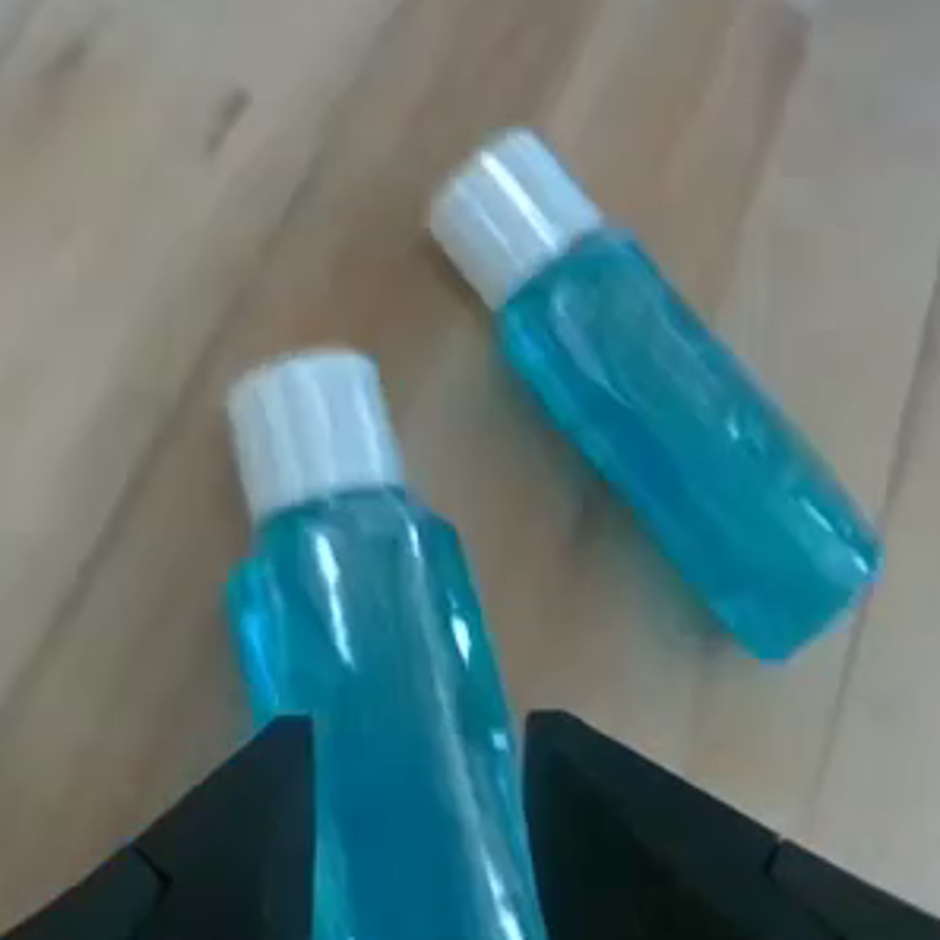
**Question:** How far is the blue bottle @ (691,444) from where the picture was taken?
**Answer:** 0.16 metres.

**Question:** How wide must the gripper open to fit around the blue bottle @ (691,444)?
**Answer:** 0.03 metres.

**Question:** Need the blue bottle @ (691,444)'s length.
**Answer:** 0.09 metres.

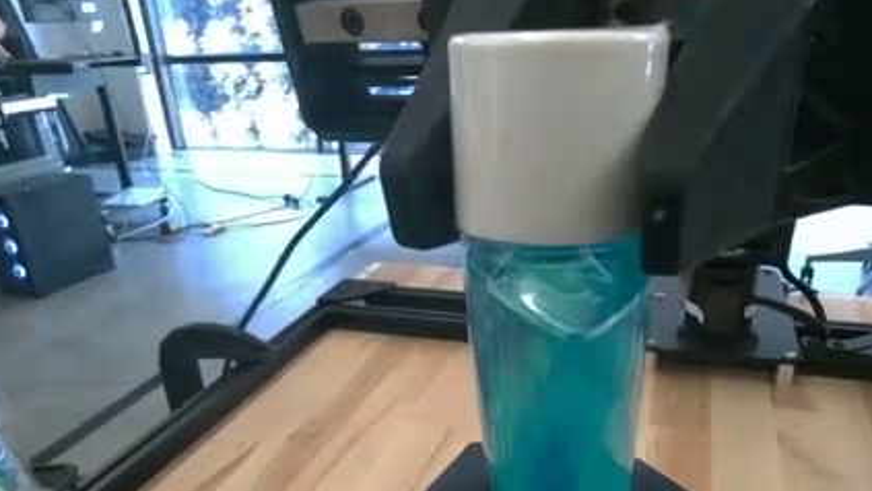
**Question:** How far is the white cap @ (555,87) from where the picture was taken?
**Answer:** 0.06 metres.

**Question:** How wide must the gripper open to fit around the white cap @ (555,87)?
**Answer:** 0.02 metres.

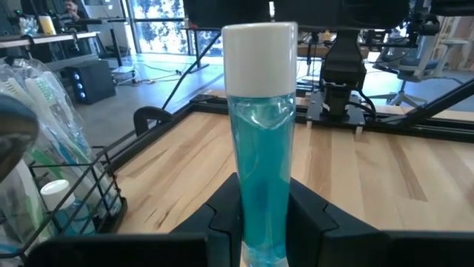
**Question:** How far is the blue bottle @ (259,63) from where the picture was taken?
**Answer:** 0.06 metres.

